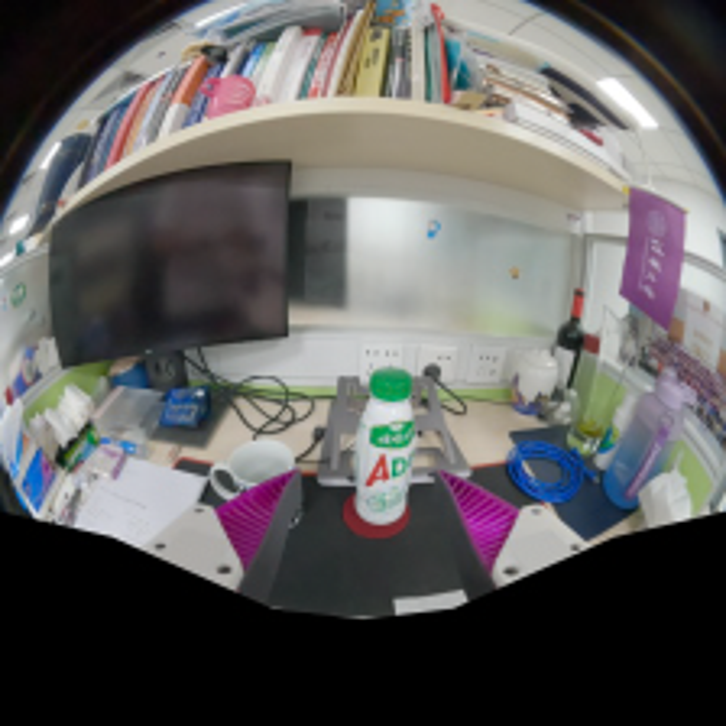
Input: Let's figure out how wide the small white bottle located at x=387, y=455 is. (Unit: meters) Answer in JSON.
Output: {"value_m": 0.059}
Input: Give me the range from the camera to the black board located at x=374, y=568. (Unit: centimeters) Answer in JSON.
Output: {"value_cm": 26.1}
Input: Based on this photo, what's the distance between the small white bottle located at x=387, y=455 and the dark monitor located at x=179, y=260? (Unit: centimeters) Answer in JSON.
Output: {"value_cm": 44.0}
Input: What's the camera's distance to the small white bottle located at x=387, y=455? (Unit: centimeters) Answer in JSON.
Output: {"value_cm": 26.4}
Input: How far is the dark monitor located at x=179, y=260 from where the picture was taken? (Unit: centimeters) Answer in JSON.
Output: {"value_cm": 38.0}
